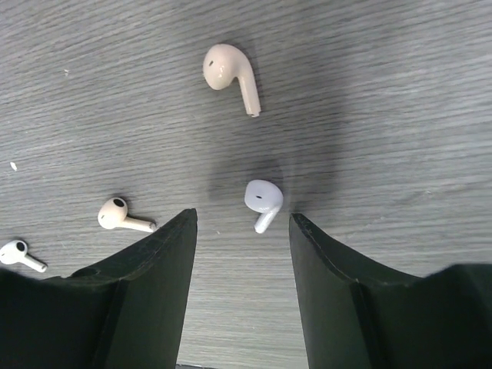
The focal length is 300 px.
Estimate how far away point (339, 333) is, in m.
0.069
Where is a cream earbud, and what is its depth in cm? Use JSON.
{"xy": [111, 217], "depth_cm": 16.5}
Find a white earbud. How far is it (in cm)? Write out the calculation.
Pixel: (226, 63)
Edges: (206, 55), (257, 92)
Span in the image = sqrt((257 - 206)^2 + (92 - 55)^2) = 63 px
Physical span: about 2.4 cm
Distance = focal length * physical span / span in the image = 300 * 2.4 / 63 = 11.4 cm
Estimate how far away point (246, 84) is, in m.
0.121
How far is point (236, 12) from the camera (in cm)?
11.4
